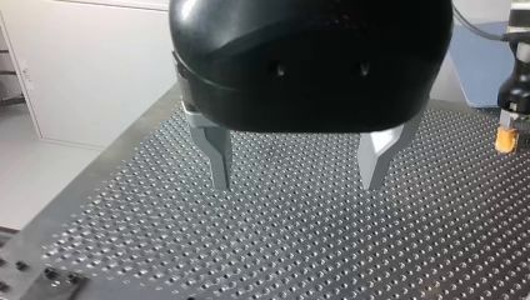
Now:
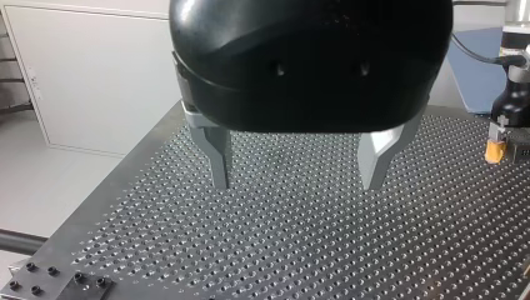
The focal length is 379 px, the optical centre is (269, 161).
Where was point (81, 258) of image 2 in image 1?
[53, 251]
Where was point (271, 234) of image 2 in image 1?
[259, 229]
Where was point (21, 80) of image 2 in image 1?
[13, 73]
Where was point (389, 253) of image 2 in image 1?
[384, 250]
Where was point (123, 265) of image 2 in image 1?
[97, 260]
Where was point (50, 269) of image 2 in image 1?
[18, 263]
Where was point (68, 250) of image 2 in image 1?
[39, 243]
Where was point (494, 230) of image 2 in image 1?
[496, 228]
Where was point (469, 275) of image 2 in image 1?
[470, 275]
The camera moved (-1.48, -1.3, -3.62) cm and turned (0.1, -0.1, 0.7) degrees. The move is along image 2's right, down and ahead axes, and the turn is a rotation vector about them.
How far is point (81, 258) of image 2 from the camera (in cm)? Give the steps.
Same point in image 1: (53, 251)
Lens distortion: small
Corrected for the turn = (53, 251) rotated by (-0.1, 0.1, -0.7) degrees = (55, 254)
Disparity in x = 55 - 81 = -26 px
Pixels from centre = 55 - 269 = -214 px
Depth = (focal length * move right - pixels from centre * move ahead) / disparity = (379 * (-1.48) - (-214) * (-3.62)) / (-26) = (-560.92 - 774.68) / (-26) = -1335.6 / (-26) = 51.4 cm
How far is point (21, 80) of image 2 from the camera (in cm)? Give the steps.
Same point in image 1: (13, 73)
Lens distortion: small
Corrected for the turn = (13, 73) rotated by (-0.1, 0.1, -0.7) degrees = (13, 77)
Disparity in x = 13 - 21 = -8 px, too small to triangulate
Depth ~ 200.3 cm
